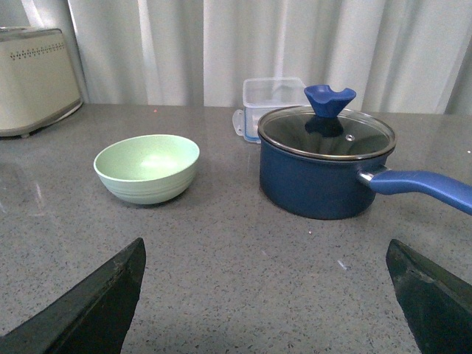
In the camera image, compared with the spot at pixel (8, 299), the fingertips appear higher.
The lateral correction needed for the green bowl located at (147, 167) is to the left.
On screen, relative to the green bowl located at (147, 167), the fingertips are lower.
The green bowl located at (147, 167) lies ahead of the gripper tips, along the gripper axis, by 30.8 cm.
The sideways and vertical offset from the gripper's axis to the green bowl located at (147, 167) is 13.9 cm to the left and 12.9 cm down.
